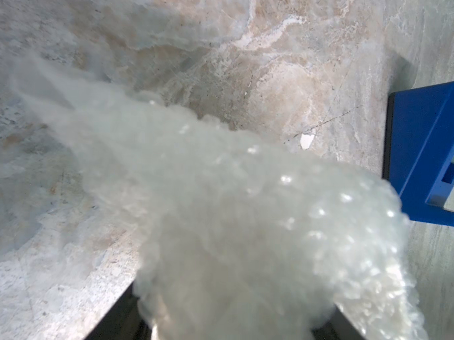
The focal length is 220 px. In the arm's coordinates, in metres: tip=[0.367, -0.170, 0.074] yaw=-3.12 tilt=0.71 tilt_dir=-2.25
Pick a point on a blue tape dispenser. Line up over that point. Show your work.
Blue tape dispenser: at (426, 155)
Spot straight below the gripper: (175, 228)
Error right in the picture ≈ 0.282 m
Error up in the picture ≈ 0.046 m
Picture right, in the arm's axes = (cos(yaw), sin(yaw)) = (cos(-3.12), sin(-3.12)) = (-1.000, -0.022)
Picture up, in the arm's axes = (-sin(yaw), cos(yaw)) = (0.022, -1.000)
Move = error right × picture right + error up × picture up = 0.282 × (-1.000, -0.022) + 0.046 × (0.022, -1.000) = (-0.281, -0.052) m
Target = tip + move = (0.367, -0.170) + (-0.281, -0.052) = (0.086, -0.222) m
Length of the move = √((-0.281)² + (-0.052)²) = 0.286 m
Lined up before the move (within 0.02 m)? 0.286 ≥ 0.02, so no
